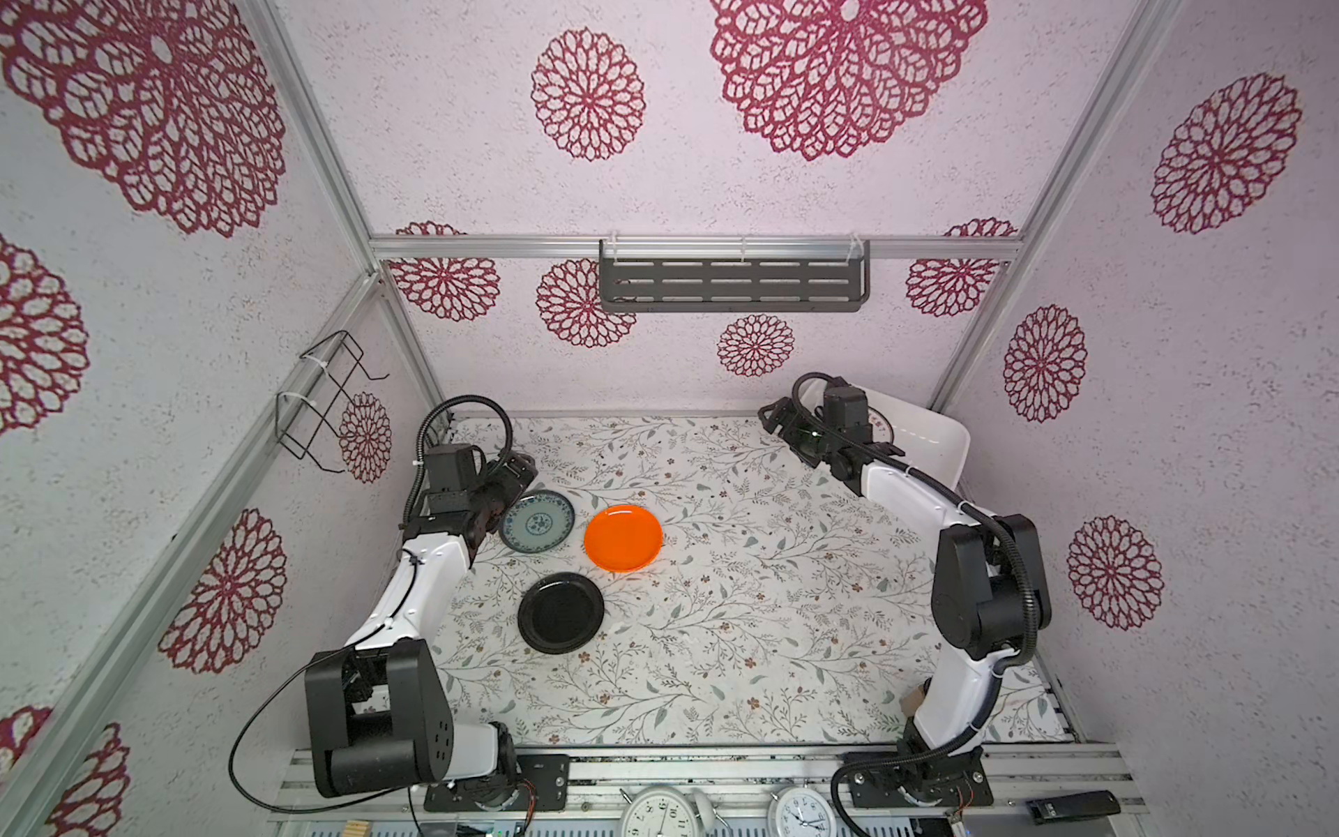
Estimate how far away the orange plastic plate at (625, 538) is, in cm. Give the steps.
Opposite edges: (625, 504), (625, 573)
True size: about 14.1 cm
Size in pixels = 573 - 504 = 69 px
Focal length: about 520 px
Distance = focal length * true size / size in pixels = 520 * 14.1 / 69 = 106.3 cm
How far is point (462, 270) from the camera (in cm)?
100.5
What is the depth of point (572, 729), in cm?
80.7
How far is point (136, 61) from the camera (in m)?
0.550
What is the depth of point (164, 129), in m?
0.580
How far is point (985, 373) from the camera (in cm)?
111.7
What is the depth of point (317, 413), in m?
0.779
